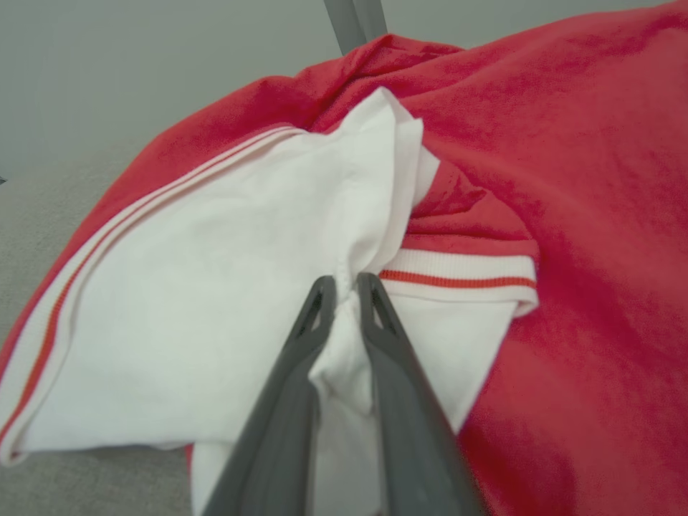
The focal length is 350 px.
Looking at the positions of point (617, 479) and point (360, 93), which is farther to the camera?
point (360, 93)

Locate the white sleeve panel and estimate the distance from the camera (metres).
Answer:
[219,272], 0.108 metres

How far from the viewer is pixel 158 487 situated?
116 mm

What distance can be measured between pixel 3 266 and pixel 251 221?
0.265m

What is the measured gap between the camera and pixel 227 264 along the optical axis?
0.109m

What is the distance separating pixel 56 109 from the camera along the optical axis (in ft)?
2.252

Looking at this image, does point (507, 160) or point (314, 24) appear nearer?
point (507, 160)

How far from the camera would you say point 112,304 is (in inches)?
4.20

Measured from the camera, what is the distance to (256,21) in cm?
51.3

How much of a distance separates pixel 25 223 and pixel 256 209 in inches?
11.71

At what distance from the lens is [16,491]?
13.3 cm

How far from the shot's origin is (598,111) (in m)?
0.125

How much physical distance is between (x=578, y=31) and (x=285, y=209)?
0.137 m

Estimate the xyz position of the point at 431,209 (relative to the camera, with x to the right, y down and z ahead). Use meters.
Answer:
(0.029, -0.016, 0.120)

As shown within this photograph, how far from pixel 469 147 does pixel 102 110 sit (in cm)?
80.0

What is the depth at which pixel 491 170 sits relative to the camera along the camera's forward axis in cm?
12.1

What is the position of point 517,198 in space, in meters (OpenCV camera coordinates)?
(0.056, -0.019, 0.116)

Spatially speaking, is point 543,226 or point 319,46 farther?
point 319,46
